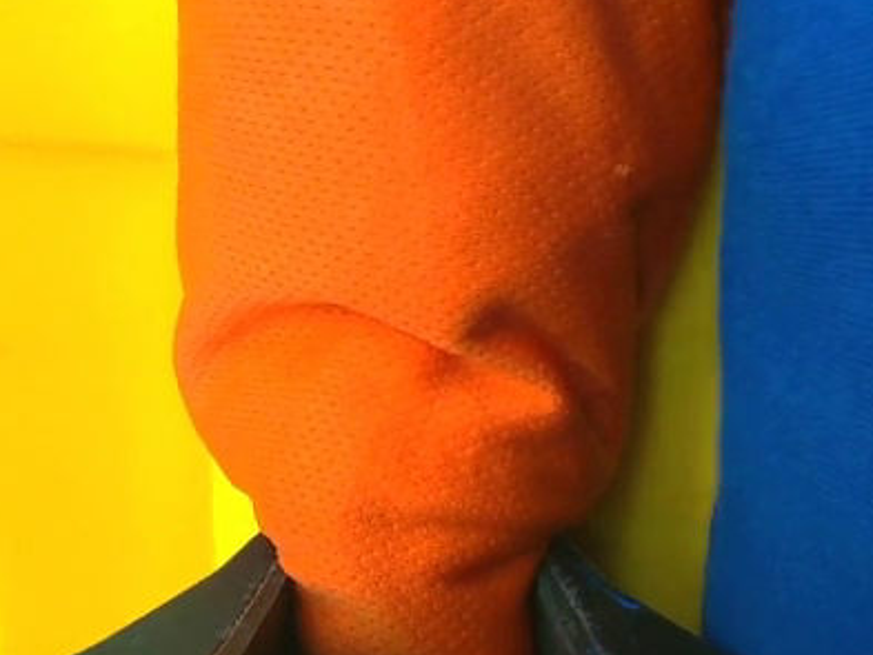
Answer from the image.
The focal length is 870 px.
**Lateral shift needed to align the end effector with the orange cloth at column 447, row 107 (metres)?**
Right 0.004 m

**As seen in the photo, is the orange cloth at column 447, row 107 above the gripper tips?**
Yes

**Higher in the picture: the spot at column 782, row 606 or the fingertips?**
The fingertips

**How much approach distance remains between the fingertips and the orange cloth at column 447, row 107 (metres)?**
0.006 m

